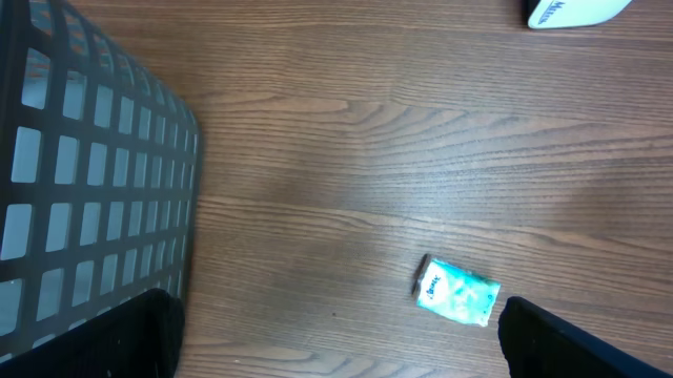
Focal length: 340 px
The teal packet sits 28.3 centimeters from the gripper's fingertips.
